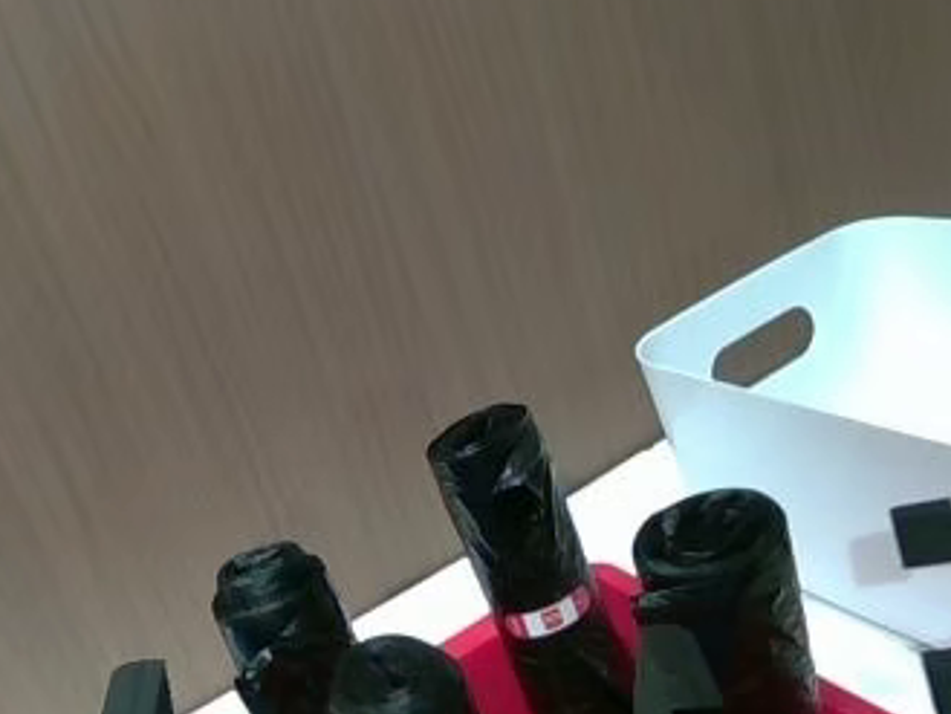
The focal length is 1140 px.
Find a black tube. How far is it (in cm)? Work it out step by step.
Position in the image: (489, 466)
Endpoints: (498, 629), (597, 589)
Span in pixels = √((597 - 498)² + (629 - 589)²) = 107 px
Actual span ≈ 4.1 cm
Distance = focal length × actual span / span in pixels = 1140 × 4.1 / 107 = 43.7 cm
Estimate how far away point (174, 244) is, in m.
0.55
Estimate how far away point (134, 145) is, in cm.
53.7
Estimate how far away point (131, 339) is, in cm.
55.0
